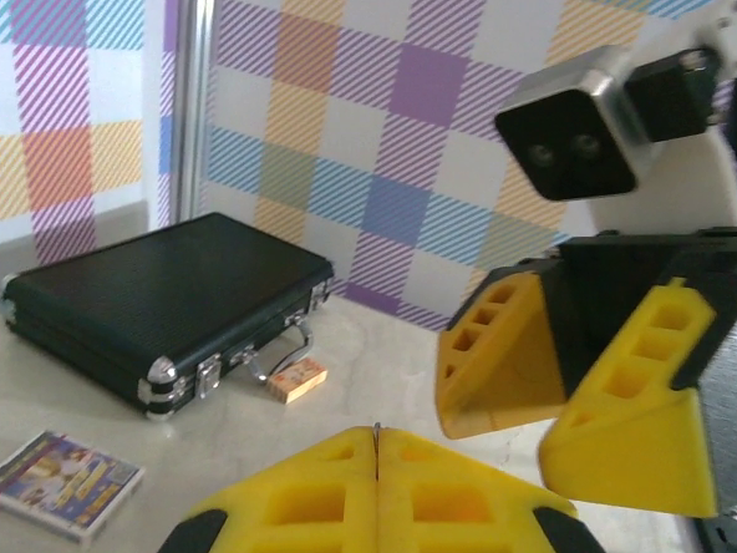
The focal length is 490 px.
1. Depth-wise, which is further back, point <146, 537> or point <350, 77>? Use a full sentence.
Of point <146, 537> and point <350, 77>, the more remote from the camera is point <350, 77>.
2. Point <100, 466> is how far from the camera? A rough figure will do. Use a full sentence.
From the lens, point <100, 466> is about 0.36 m away.
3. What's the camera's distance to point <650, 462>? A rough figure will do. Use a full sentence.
In camera coordinates, point <650, 462> has a depth of 0.11 m.
